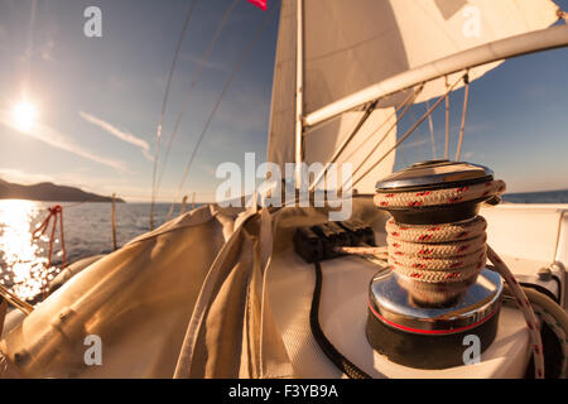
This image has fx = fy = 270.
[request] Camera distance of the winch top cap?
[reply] 22.5 cm
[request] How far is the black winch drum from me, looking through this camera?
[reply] 23.1 cm
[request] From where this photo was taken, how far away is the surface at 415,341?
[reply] 23.4 cm
